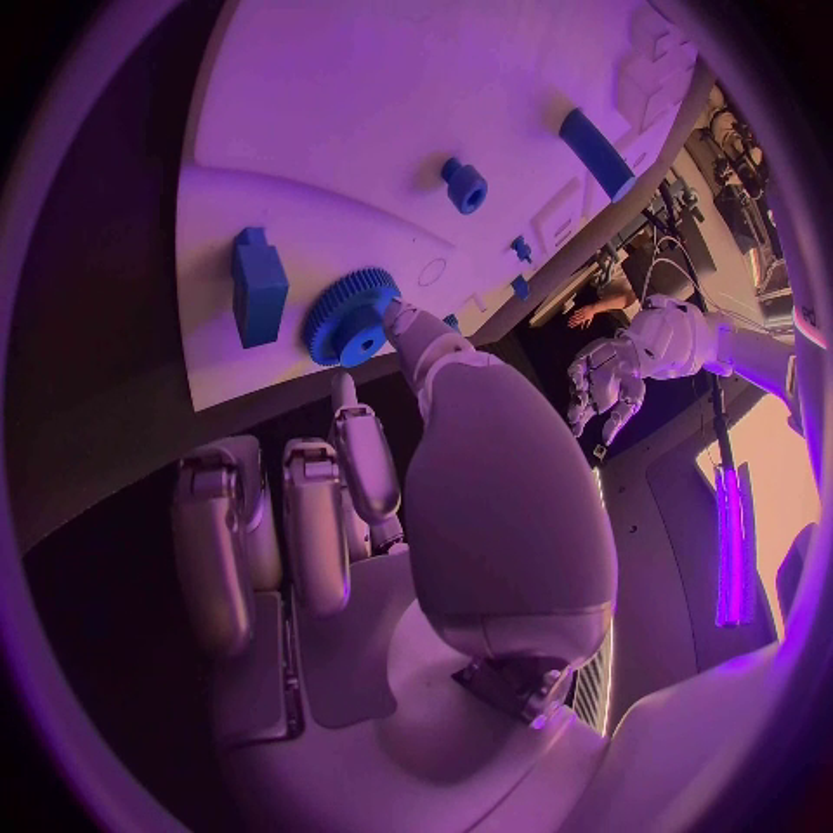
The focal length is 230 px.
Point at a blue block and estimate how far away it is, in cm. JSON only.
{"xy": [259, 283], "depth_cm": 5.5}
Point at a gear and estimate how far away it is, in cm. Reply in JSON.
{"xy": [354, 316], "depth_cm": 11.8}
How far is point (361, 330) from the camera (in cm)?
11.9
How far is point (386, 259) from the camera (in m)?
0.117
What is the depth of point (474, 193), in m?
0.070
